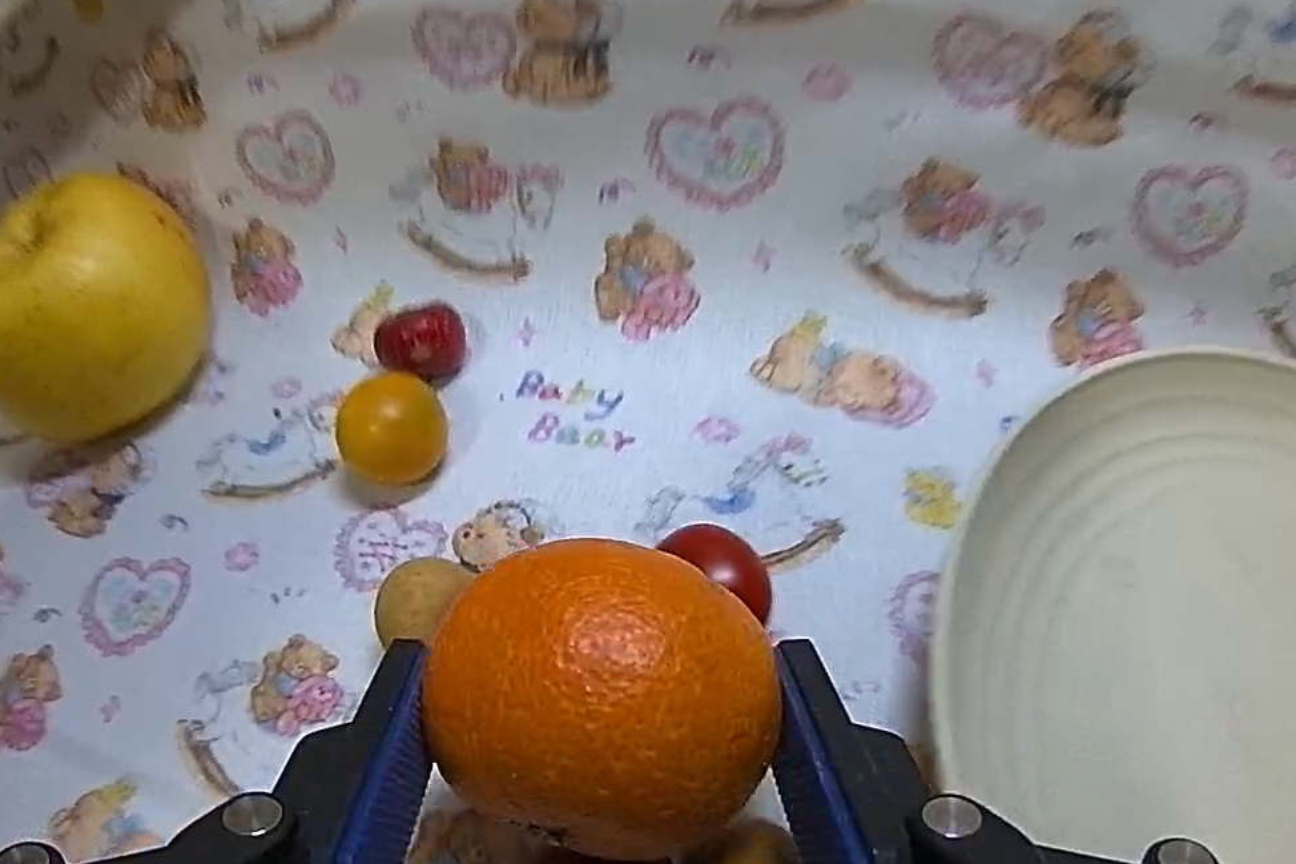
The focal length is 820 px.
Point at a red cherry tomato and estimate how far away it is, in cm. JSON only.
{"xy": [737, 555], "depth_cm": 15.9}
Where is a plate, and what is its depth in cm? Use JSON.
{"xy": [1234, 609], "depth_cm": 14.3}
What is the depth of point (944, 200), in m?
0.193
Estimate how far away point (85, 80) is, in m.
0.222
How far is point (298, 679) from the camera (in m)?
0.169
